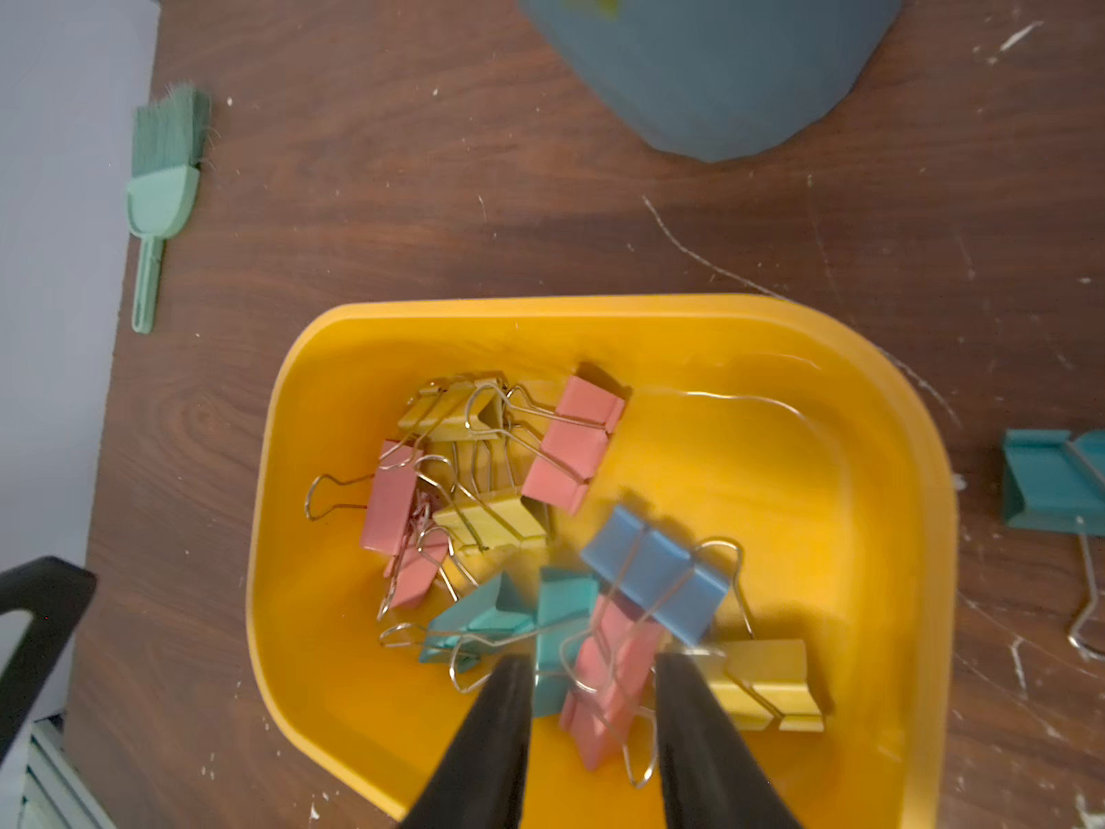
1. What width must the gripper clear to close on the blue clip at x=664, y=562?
2.6 cm
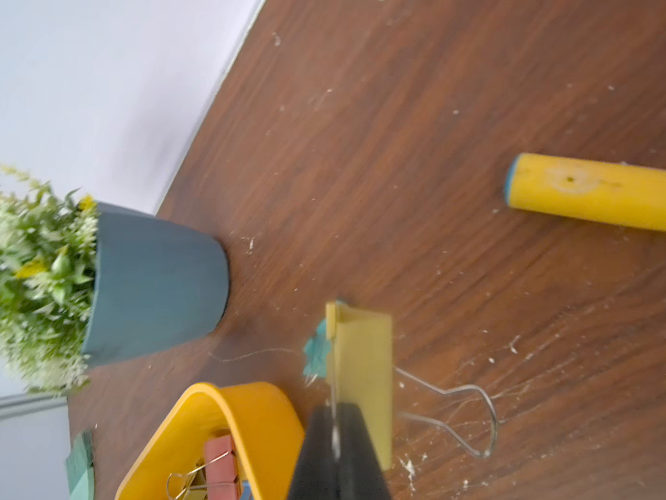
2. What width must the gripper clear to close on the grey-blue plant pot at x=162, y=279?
11.9 cm
